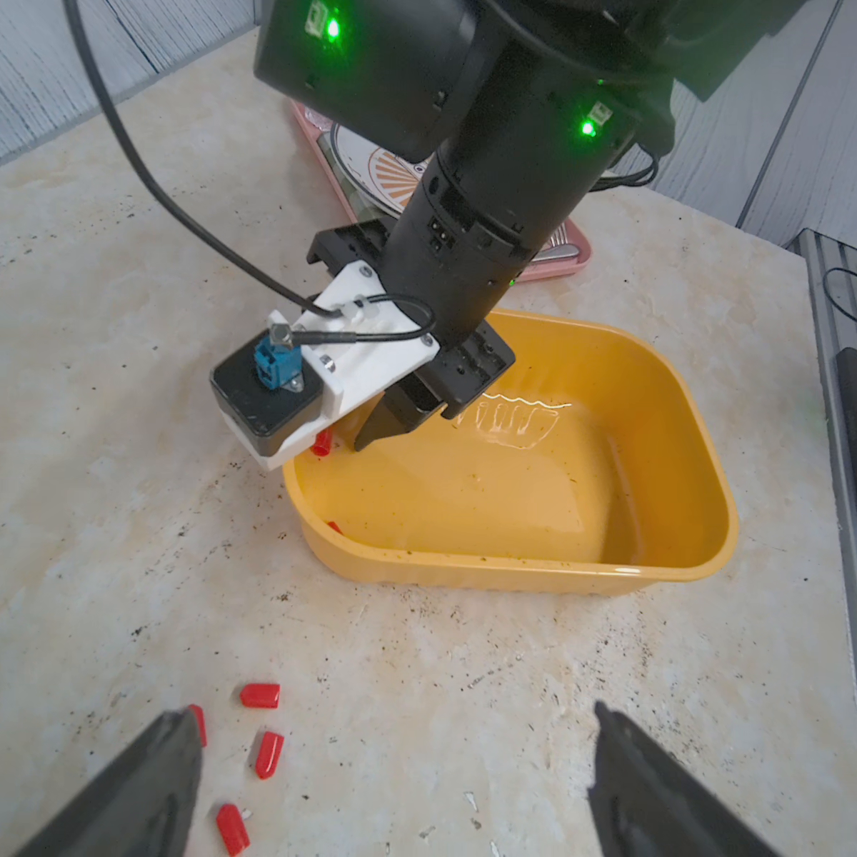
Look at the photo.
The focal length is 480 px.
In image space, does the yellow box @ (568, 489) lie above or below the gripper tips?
above

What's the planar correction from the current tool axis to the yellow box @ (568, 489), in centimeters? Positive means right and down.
12.7, 7.7

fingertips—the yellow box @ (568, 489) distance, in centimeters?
25.8

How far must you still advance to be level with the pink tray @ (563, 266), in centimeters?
40.4

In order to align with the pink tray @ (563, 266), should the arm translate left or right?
right

